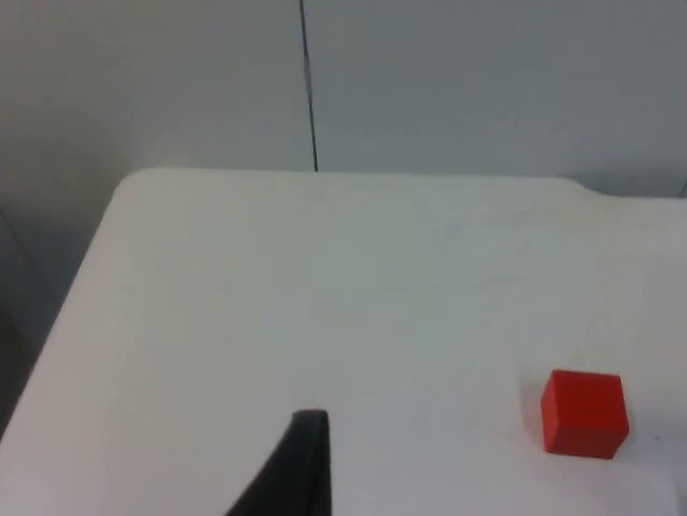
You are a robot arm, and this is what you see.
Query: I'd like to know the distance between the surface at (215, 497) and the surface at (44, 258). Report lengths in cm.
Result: 53.2 cm
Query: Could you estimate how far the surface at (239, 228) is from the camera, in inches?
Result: 26.7 in
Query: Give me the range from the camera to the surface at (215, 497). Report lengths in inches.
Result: 19.2 in
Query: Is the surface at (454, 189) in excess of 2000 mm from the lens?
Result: no
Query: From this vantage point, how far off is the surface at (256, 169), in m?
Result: 0.743 m
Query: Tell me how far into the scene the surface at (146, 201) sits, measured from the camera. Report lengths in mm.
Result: 710 mm
